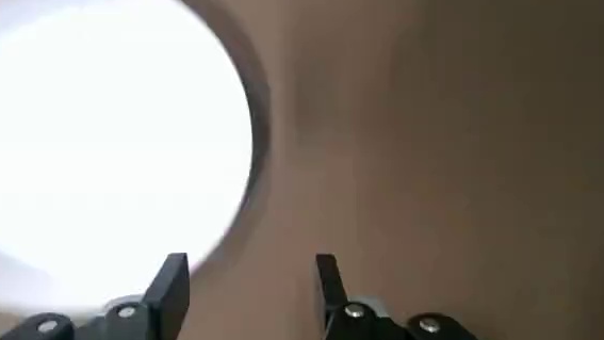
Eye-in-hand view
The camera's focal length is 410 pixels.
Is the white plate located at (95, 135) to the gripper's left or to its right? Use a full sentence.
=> The white plate is positioned to the gripper's left.
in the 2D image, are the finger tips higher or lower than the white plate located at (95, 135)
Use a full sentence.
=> In the 2D image, the finger tips appear lower than the white plate located at (95, 135).
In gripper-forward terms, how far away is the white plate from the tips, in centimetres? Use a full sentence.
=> The axial distance from the jaws to the white plate is 8.2 centimetres.
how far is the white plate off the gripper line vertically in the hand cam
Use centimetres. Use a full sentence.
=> Aligning the fingers with the white plate, as seen in the wrist camera, takes a vertical move of 4.0 centimetres up.
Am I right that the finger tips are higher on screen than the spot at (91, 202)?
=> No.
